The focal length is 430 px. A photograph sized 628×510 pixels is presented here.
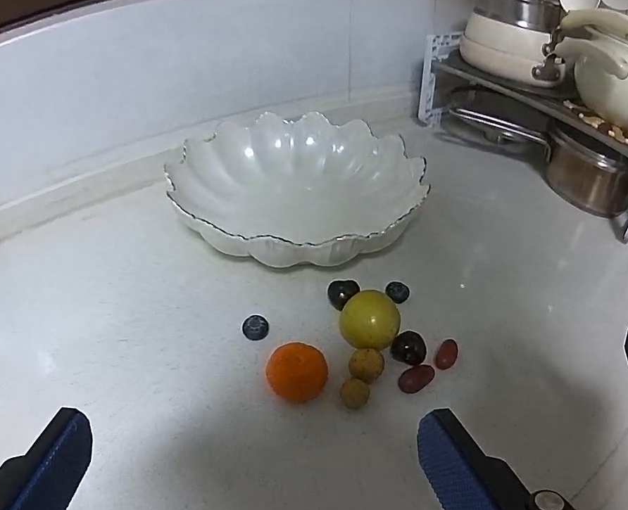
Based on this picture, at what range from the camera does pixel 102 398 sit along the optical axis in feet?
1.001

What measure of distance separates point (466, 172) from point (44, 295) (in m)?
0.575

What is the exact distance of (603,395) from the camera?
31.8cm

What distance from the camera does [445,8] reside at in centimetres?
66.9

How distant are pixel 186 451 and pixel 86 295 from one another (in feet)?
0.687

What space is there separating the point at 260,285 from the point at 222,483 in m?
0.197

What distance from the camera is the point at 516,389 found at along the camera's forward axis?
1.071 feet

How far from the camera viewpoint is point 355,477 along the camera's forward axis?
10.63 inches

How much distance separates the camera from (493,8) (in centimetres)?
52.7

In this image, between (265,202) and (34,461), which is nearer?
(34,461)

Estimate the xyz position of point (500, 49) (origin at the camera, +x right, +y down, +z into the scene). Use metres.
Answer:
(0.279, -0.300, 0.539)

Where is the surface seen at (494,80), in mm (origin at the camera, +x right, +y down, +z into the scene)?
(271, -258, 563)

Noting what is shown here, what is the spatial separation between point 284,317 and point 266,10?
0.414m

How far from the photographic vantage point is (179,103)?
0.534 m

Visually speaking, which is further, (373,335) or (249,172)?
(249,172)

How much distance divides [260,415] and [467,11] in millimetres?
783

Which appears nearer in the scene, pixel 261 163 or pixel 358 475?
pixel 358 475

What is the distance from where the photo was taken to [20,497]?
59 mm

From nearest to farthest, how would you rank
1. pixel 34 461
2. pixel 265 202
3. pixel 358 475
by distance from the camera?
pixel 34 461
pixel 358 475
pixel 265 202

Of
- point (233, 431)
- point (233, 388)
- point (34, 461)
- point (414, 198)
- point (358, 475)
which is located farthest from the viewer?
point (414, 198)

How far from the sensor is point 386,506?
253 mm

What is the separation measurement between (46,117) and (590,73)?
2.332 feet

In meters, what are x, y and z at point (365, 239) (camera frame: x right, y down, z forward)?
(0.044, -0.014, 0.373)
